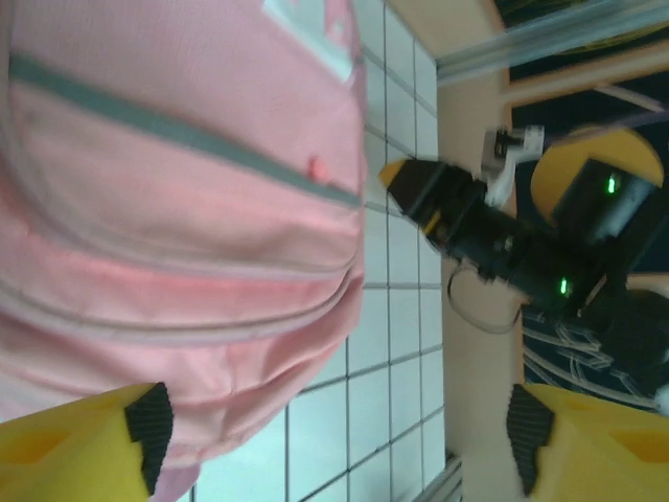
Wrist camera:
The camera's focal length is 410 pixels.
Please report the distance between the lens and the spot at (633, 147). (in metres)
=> 0.632 m
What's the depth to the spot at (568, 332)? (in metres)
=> 0.659 m
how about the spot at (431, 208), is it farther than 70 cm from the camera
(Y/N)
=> N
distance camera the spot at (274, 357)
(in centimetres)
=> 23.2 cm
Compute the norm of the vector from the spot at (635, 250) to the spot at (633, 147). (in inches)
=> 17.3 in
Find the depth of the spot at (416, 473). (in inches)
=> 23.1 in
